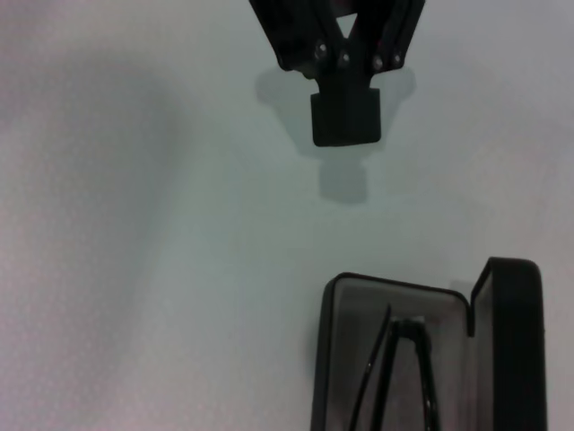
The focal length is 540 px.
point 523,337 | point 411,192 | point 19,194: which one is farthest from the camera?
point 411,192

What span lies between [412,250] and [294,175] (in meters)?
0.071

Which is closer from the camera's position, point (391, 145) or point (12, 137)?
point (12, 137)

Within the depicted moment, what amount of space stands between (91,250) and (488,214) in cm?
20.3

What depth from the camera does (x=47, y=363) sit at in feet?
0.714

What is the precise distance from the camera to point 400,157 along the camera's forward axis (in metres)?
0.291

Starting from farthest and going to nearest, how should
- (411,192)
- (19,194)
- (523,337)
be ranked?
(411,192) → (19,194) → (523,337)

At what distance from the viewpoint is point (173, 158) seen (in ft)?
0.837

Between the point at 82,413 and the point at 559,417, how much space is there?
0.227 meters

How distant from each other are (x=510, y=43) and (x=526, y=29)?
1.8 cm

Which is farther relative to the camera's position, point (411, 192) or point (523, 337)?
point (411, 192)

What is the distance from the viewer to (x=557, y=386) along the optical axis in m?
0.281

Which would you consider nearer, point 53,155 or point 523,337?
point 523,337

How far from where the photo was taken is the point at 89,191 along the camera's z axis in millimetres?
240

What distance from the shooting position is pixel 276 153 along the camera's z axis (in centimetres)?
27.1

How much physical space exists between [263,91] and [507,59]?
157 millimetres

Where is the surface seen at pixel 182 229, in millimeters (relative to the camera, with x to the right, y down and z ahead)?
(-50, 6, 247)

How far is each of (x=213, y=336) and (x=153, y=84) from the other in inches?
4.81

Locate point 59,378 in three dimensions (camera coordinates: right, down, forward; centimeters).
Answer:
(-9.3, 6.4, 21.8)

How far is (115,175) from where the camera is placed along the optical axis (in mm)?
245

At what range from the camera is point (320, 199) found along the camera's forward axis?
271 millimetres

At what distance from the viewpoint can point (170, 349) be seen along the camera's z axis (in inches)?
9.14

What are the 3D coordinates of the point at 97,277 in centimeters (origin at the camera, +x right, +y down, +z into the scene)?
(-8.3, 2.6, 23.1)
